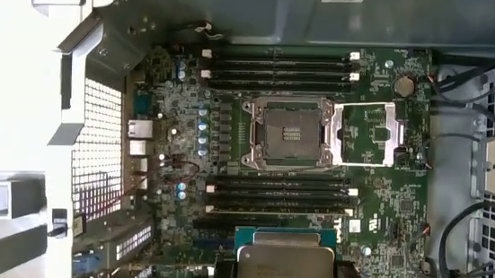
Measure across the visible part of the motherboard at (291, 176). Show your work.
Real span ≈ 28.0 cm
Endpoints: (159, 176), (425, 177)
Span in pixels = √((425 - 159)² + (177 - 176)²) = 266 px
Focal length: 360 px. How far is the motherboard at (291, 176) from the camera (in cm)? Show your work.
Distance = focal length × real span / span in pixels = 360 × 28.0 / 266 = 37.9 cm
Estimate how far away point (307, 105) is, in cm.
36.8
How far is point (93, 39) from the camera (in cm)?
23.7
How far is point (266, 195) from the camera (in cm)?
37.0
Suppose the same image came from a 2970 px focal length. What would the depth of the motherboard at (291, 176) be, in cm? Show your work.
Distance = focal length × real span / span in pixels = 2970 × 28.0 / 266 = 312.6 cm
